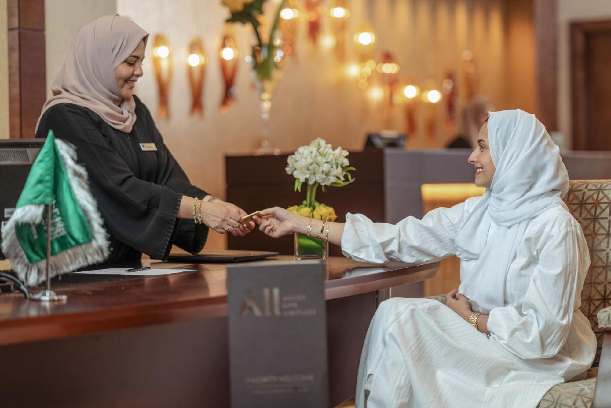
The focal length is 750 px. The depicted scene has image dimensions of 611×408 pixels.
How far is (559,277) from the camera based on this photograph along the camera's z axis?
211 cm

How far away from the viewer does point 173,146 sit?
5.50 metres

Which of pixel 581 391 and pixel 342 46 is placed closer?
pixel 581 391

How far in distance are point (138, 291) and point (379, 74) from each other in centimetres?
620

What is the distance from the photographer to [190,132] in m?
5.62

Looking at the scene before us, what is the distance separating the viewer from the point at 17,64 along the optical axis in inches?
139

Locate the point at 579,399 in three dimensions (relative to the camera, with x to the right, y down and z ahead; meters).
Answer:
(0.74, 0.53, 2.01)

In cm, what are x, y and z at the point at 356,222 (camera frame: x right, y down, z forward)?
(18, 6, 263)

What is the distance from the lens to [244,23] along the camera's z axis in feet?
17.4

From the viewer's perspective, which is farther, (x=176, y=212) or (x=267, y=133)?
(x=267, y=133)

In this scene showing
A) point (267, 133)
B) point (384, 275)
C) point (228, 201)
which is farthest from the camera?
point (267, 133)

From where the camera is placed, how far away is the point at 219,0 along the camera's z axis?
5.86 metres

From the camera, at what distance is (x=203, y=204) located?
2.61m

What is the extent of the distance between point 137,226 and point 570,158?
16.6ft

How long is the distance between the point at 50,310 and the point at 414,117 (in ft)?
22.9

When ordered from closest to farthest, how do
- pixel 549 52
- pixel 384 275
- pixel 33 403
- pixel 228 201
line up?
pixel 33 403
pixel 384 275
pixel 228 201
pixel 549 52

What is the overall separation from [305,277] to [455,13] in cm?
803

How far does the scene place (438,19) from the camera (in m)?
8.82

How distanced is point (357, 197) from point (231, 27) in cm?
216

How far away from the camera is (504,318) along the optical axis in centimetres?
218

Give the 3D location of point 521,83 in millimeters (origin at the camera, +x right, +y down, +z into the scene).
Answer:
(2903, -1614, 10023)

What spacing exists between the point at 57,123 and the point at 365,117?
528cm
